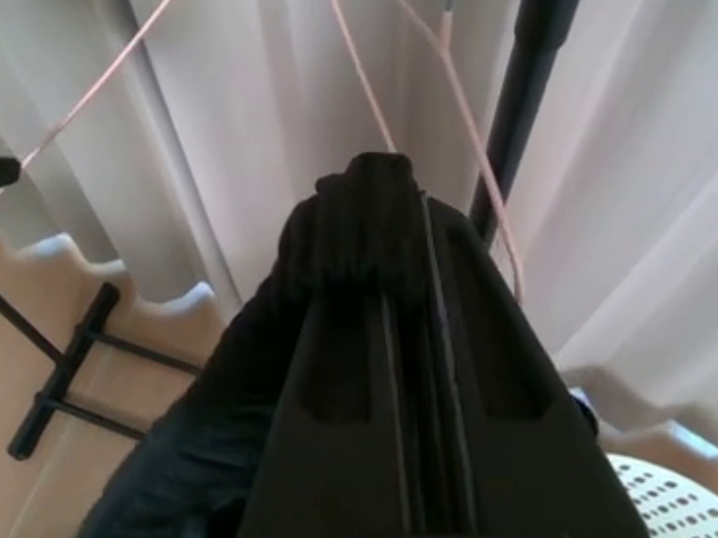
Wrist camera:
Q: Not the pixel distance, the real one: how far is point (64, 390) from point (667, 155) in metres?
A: 1.21 metres
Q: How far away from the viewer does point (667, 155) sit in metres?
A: 0.65 metres
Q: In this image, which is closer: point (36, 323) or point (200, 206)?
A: point (200, 206)
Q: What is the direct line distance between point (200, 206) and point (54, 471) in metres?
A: 0.64 metres
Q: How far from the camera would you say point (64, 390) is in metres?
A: 1.33 metres
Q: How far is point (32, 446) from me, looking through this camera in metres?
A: 1.29 metres
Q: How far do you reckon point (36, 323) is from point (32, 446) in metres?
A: 0.28 metres
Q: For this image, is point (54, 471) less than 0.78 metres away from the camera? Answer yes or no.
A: no
